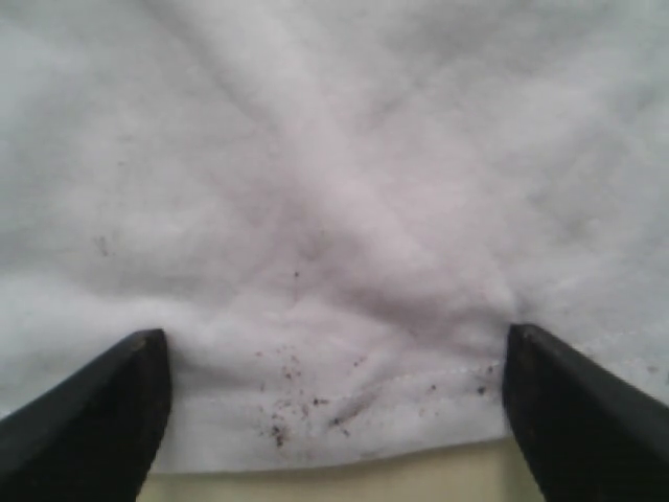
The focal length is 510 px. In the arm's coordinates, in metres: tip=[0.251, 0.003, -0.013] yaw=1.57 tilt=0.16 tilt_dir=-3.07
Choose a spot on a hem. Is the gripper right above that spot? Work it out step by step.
Hem: pixel (418, 391)
Spot straight below the gripper: (339, 364)
Gap right in the image ≈ 0.018 m
Gap up in the image ≈ -0.007 m
Image right, in the arm's axes = (cos(yaw), sin(yaw)) = (cos(1.57), sin(1.57)) = (0.001, 1.000)
Image up, in the arm's axes = (-sin(yaw), cos(yaw)) = (-1.000, 0.001)
Move = gap right × image right + gap up × image up = 0.018 × (0.001, 1.000) + (-0.007) × (-1.000, 0.001) = (0.007, 0.018) m
Target = tip + move = (0.251, 0.003) + (0.007, 0.018) = (0.258, 0.021) m
Distance to move = √(0.007² + 0.018²) = 0.019 m
Lined up (within 0.02 m)? 0.019 < 0.02, so yes
